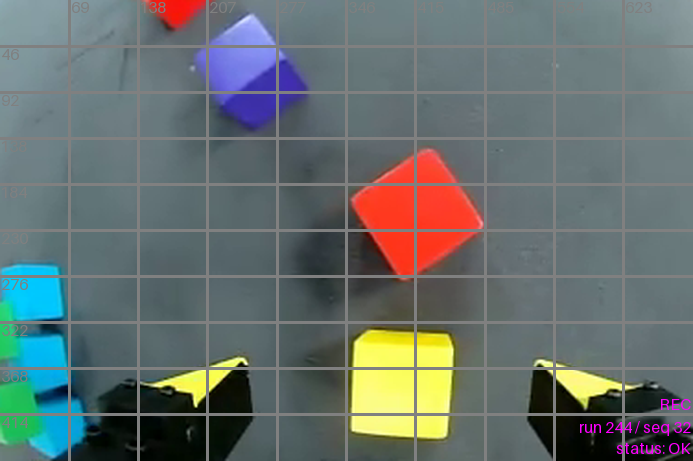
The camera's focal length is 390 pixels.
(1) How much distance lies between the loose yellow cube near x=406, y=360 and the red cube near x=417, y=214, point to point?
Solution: 4.3 cm
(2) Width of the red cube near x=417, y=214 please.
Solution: 3.0 cm
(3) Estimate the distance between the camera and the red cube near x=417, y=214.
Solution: 11.3 cm
